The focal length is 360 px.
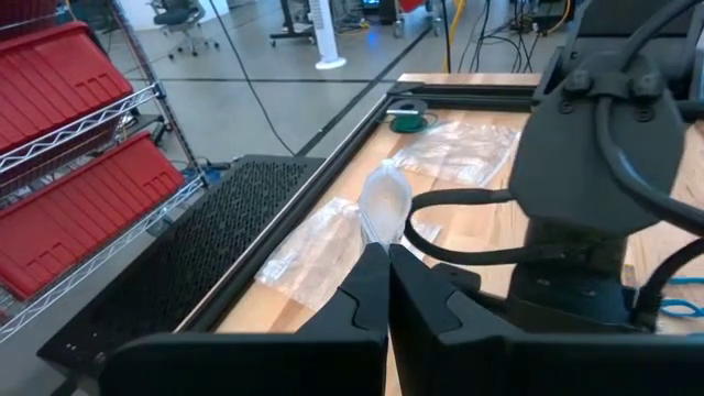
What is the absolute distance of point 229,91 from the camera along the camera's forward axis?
3.235 meters

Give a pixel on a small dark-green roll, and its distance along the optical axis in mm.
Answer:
(409, 121), 605 mm

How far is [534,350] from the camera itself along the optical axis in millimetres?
35

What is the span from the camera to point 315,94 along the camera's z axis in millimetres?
2851

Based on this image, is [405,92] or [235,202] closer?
[405,92]

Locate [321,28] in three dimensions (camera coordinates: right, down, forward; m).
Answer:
(-0.292, -1.521, 3.114)

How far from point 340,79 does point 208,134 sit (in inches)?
46.68

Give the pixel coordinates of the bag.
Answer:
[384, 206]

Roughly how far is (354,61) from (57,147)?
279.0 cm

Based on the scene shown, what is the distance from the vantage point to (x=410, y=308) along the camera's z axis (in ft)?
0.243

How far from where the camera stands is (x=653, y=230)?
1.197ft

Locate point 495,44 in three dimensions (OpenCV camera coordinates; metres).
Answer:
(1.162, -1.296, 2.926)

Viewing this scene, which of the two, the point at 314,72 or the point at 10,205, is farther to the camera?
the point at 314,72

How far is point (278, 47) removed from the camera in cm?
423.4

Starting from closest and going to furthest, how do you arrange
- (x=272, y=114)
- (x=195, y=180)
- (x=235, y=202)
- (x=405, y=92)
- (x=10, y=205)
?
(x=405, y=92) < (x=235, y=202) < (x=10, y=205) < (x=195, y=180) < (x=272, y=114)

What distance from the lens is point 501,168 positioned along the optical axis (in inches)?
19.24

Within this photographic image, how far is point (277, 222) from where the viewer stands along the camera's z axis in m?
0.449

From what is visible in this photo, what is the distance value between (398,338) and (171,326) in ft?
1.892

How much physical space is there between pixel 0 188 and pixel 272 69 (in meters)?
2.960
